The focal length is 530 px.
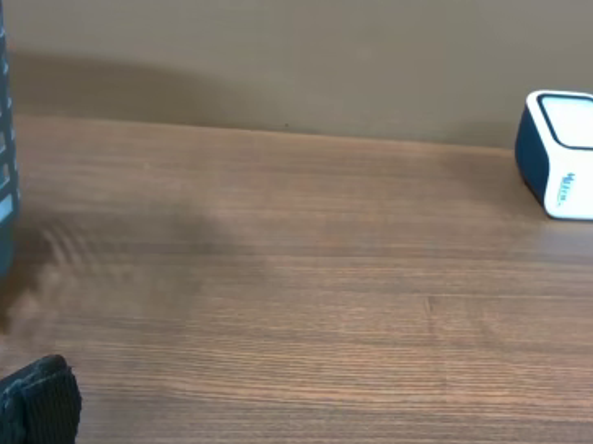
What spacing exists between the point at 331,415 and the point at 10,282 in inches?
9.47

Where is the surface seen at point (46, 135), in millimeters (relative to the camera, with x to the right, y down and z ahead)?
(-264, -92, 581)

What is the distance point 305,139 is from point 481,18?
0.23m

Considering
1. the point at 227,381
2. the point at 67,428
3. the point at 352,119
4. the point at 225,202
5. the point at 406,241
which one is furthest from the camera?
the point at 352,119

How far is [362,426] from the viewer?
0.29 meters

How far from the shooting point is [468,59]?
1.841ft

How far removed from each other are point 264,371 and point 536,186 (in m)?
0.33

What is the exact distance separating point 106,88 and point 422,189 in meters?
0.37

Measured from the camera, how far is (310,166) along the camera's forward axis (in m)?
0.55

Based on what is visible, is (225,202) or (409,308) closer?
(409,308)

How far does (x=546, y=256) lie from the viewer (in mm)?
429

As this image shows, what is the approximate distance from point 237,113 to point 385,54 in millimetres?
183

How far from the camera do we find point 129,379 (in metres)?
0.31

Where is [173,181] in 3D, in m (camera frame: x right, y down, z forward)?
(-0.114, -0.039, 0.508)

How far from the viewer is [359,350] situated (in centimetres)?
33.6

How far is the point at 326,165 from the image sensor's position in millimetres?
551

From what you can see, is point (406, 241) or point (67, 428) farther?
point (406, 241)

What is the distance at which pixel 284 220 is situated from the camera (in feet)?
1.51

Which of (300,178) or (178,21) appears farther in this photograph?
(178,21)

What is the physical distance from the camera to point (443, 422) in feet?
0.96

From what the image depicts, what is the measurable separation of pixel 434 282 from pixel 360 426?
143 mm

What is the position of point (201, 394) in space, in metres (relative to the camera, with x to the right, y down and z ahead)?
(-0.052, 0.096, 0.305)

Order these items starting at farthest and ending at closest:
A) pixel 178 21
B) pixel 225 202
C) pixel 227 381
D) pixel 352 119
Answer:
1. pixel 352 119
2. pixel 178 21
3. pixel 225 202
4. pixel 227 381
